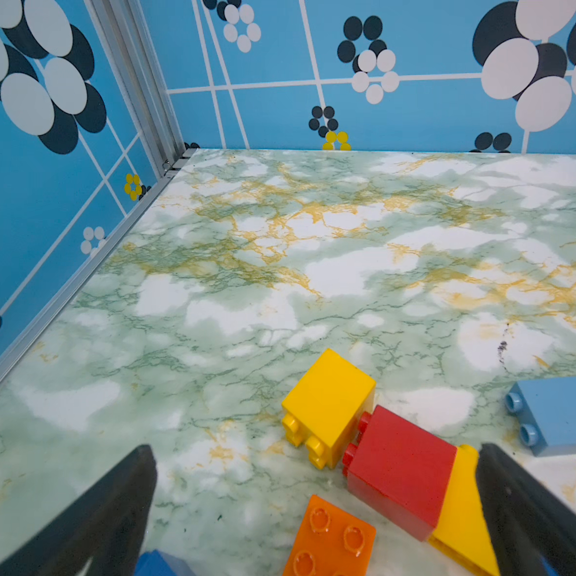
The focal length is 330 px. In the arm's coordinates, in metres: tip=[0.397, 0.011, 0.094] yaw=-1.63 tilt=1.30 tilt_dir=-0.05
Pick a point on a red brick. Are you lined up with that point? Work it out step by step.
Red brick: at (402, 467)
Where the gripper would land, going straight down: (316, 528)
Error right in the image ≈ 0.037 m
Error up in the image ≈ 0.015 m
Image right, in the arm's axes = (cos(yaw), sin(yaw)) = (cos(-1.63), sin(-1.63)) = (-0.059, -0.998)
Image up, in the arm's axes = (-sin(yaw), cos(yaw)) = (0.998, -0.059)
Move = error right * image right + error up * image up = 0.037 * (-0.059, -0.998) + 0.015 * (0.998, -0.059) = (0.013, -0.038) m
Goal = tip + move = (0.397, 0.011) + (0.013, -0.038) = (0.410, -0.027) m
Length of the move = sqrt(0.013^2 + (-0.038)^2) = 0.040 m
Lined up (within 0.02 m)? 0.040 >= 0.02, so no
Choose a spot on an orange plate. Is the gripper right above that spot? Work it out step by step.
Orange plate: at (331, 543)
Where the gripper would land, going straight down: (316, 528)
Error right in the image ≈ 0.006 m
Error up in the image ≈ -0.005 m
Image right, in the arm's axes = (cos(yaw), sin(yaw)) = (cos(-1.63), sin(-1.63)) = (-0.059, -0.998)
Image up, in the arm's axes = (-sin(yaw), cos(yaw)) = (0.998, -0.059)
Move = error right * image right + error up * image up = 0.006 * (-0.059, -0.998) + (-0.005) * (0.998, -0.059) = (-0.005, -0.006) m
Goal = tip + move = (0.397, 0.011) + (-0.005, -0.006) = (0.392, 0.005) m
Length of the move = sqrt((-0.005)^2 + (-0.006)^2) = 0.008 m
Lined up (within 0.02 m)? 0.008 < 0.02, so yes
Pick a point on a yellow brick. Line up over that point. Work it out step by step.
Yellow brick: at (328, 401)
Where the gripper would land, going straight down: (316, 528)
Error right in the image ≈ 0.007 m
Error up in the image ≈ 0.045 m
Image right, in the arm's axes = (cos(yaw), sin(yaw)) = (cos(-1.63), sin(-1.63)) = (-0.059, -0.998)
Image up, in the arm's axes = (-sin(yaw), cos(yaw)) = (0.998, -0.059)
Move = error right * image right + error up * image up = 0.007 * (-0.059, -0.998) + 0.045 * (0.998, -0.059) = (0.044, -0.010) m
Goal = tip + move = (0.397, 0.011) + (0.044, -0.010) = (0.441, 0.001) m
Length of the move = sqrt(0.044^2 + (-0.010)^2) = 0.045 m
Lined up before moving (within 0.02 m)? 0.045 >= 0.02, so no
